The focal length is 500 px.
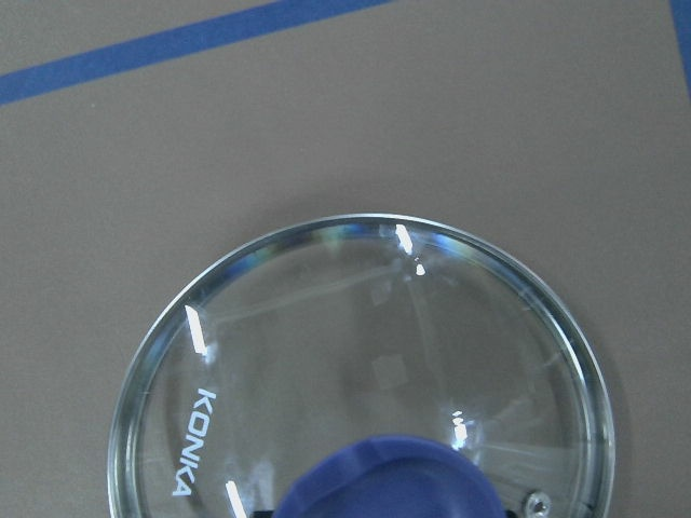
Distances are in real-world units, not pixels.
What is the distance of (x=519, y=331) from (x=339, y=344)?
6.7 centimetres

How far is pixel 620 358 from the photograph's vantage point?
18.8cm

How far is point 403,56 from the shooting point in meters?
0.179

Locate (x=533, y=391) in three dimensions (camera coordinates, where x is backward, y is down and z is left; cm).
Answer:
(-18.6, 4.8, -7.0)

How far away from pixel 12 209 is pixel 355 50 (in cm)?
13.7

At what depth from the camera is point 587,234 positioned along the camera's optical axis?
0.605 ft

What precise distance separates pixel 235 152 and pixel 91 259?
2.60 inches

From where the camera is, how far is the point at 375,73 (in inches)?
7.05

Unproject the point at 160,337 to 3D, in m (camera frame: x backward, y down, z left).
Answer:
(-0.184, 0.028, 0.068)

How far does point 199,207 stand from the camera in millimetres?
182

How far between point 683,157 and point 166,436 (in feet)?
0.711

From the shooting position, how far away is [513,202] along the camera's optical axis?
0.601ft

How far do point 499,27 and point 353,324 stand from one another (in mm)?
119

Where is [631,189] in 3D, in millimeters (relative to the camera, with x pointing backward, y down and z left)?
(-183, -26, -105)

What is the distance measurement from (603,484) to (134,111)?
22.0 centimetres

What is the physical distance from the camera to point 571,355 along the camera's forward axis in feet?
0.605

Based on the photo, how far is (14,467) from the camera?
0.189 metres

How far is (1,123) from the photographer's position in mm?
179
